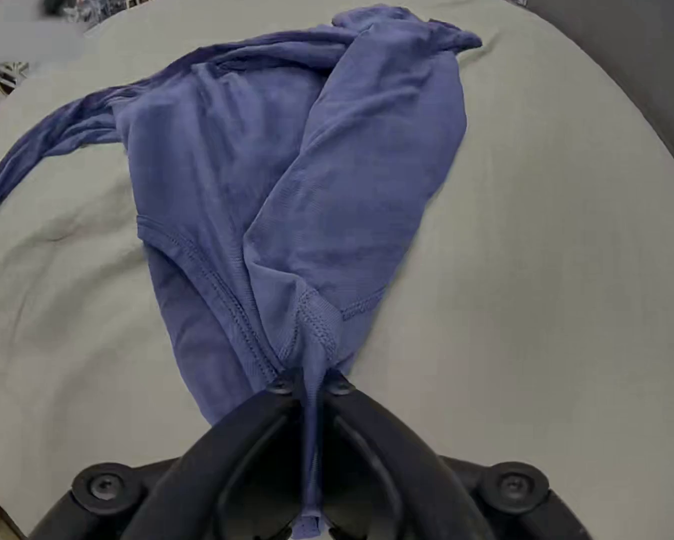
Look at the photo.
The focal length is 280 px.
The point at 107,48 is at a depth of 377 mm.
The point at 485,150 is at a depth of 190 mm.
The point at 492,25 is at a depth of 374 mm.
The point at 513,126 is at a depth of 207 mm.
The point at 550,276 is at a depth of 155 mm.
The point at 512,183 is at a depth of 177 mm.
